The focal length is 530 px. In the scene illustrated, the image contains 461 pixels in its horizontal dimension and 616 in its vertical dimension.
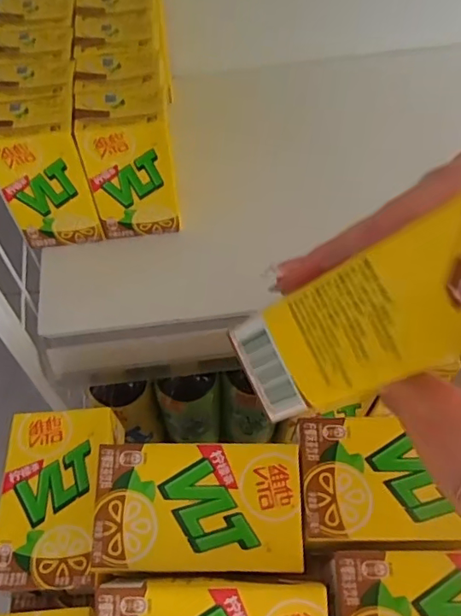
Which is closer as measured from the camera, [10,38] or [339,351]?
[339,351]

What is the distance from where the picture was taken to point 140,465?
10.47 inches

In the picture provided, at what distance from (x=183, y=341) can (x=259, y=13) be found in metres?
0.355

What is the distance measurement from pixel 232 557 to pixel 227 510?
0.023m

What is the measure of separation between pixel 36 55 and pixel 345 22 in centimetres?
31.6

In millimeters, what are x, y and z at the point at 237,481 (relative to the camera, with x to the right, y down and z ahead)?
(4, 90, 264)

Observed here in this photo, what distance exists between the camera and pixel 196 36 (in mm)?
588

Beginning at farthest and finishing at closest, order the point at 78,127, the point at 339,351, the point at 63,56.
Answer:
the point at 63,56 > the point at 78,127 > the point at 339,351

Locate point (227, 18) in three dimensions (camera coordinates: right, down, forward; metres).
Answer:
(-0.005, -0.286, 0.570)

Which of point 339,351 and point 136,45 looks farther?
point 136,45

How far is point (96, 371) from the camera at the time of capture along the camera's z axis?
414 millimetres

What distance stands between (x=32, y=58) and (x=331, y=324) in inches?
14.01

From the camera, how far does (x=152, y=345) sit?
409mm

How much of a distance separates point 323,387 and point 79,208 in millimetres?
298

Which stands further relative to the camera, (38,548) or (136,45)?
(136,45)

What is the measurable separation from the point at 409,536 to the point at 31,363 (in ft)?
0.939

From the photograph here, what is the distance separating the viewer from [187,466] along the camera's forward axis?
26.5 cm

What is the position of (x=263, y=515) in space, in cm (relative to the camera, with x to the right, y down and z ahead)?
(1.7, 10.5, 25.6)

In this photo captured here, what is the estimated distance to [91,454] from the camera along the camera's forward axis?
30.7 centimetres

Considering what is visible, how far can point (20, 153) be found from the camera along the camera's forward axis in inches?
14.74

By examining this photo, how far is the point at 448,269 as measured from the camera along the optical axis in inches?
6.06

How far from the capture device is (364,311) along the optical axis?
17.4 cm

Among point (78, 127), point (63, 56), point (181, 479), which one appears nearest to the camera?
point (181, 479)
